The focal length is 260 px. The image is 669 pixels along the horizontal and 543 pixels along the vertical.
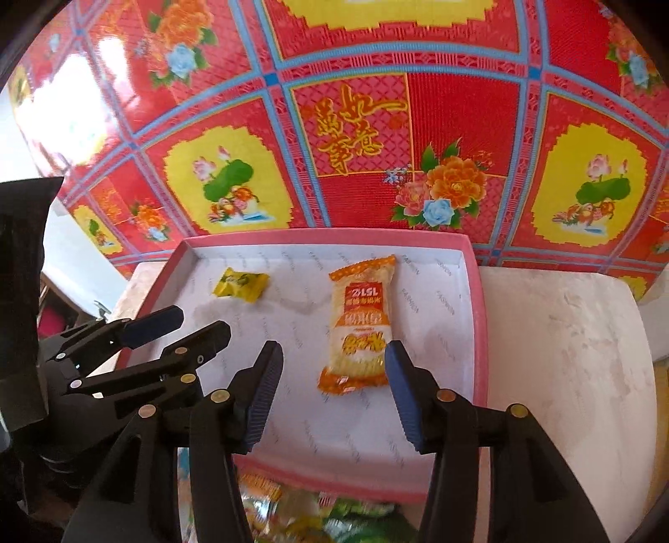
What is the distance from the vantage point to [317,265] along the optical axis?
220 millimetres

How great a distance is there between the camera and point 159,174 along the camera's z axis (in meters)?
0.18

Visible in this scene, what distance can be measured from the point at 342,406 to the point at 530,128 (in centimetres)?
20.6

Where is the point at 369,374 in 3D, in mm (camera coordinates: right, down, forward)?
(20, 53, 137)

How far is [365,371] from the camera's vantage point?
0.452ft

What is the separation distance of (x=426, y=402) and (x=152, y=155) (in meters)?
0.25

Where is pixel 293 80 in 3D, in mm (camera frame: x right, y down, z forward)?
(-23, -112, 111)

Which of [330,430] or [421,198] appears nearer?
[330,430]

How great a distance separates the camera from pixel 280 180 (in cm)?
17.2

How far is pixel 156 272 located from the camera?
0.28 m

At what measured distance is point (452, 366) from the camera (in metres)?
0.15

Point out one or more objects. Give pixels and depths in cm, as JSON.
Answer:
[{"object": "candy", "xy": [240, 284], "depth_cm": 20.3}, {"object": "cracker pack", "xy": [361, 322], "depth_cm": 15.5}, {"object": "tray", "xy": [478, 325], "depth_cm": 13.4}]

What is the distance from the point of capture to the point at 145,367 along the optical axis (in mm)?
89

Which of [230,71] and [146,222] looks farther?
[146,222]

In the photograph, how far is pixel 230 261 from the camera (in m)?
0.25

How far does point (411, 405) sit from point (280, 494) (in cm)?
9.3

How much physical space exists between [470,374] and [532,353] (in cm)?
5.6

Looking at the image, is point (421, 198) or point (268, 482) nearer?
point (268, 482)
